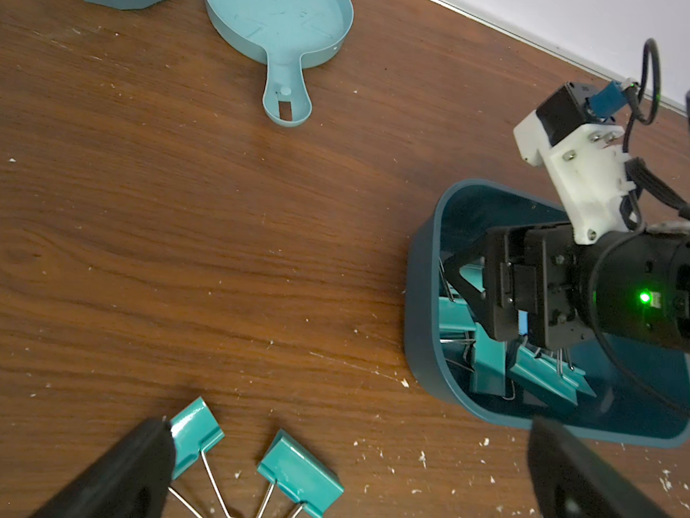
1. With depth measured from the camera, does `depth(the teal binder clip at (291, 468)) < depth(the light-teal dustpan at (280, 15))` hold?
yes
2. If a grayscale depth render shows close things white and distant things black, which would be blacker, the light-teal dustpan at (280, 15) or the teal binder clip at (291, 468)?
the light-teal dustpan
